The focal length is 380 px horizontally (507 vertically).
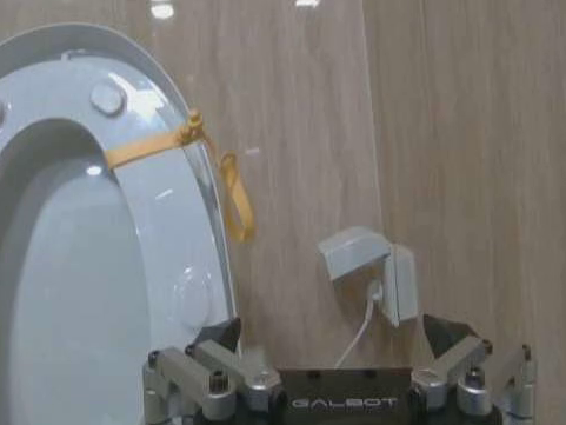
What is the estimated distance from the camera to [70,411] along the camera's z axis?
0.426m

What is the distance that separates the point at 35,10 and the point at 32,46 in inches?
10.08

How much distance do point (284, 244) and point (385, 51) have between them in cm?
32.0

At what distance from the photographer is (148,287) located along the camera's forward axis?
1.231ft

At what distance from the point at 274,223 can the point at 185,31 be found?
0.306 metres

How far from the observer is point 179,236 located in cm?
38.2

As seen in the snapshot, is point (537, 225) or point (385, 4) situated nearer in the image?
point (537, 225)

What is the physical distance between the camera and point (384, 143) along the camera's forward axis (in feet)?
2.286

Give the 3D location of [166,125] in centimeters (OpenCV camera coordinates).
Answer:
(-12.6, -7.1, 42.9)

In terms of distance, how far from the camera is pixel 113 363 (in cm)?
43.1

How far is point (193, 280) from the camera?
1.180 ft

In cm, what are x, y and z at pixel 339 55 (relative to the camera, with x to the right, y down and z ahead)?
(10.7, -22.1, 71.0)

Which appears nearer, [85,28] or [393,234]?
[85,28]

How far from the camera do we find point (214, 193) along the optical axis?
15.14 inches

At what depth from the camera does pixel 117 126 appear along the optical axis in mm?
432

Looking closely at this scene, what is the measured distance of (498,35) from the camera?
36.4 centimetres

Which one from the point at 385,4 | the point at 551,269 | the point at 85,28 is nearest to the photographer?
the point at 551,269

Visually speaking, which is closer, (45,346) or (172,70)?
(45,346)

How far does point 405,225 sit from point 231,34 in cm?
40.6

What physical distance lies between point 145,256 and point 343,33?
0.499m

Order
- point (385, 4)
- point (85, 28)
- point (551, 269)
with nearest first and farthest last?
1. point (551, 269)
2. point (85, 28)
3. point (385, 4)

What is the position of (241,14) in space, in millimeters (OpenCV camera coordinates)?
(-74, -273, 711)

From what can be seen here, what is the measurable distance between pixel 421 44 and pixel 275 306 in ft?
1.320
